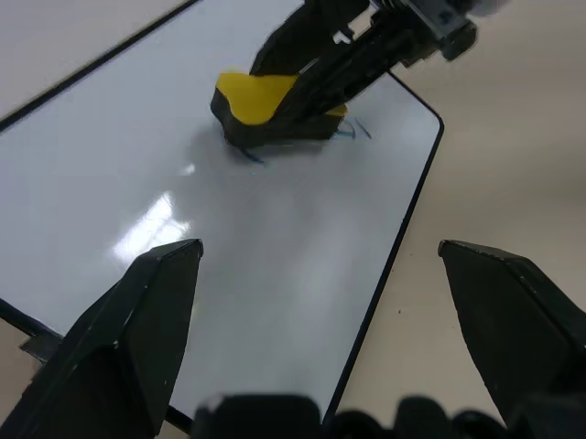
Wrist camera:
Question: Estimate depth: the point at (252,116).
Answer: approximately 169 mm

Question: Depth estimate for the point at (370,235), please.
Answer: approximately 230 mm

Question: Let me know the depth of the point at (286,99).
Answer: approximately 167 mm

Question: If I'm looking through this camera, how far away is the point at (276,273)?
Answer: approximately 193 mm

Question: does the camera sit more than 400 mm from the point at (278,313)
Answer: nope

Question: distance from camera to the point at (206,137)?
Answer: approximately 201 mm

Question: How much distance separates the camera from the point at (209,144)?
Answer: approximately 200 mm

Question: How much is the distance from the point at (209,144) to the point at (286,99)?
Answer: approximately 56 mm

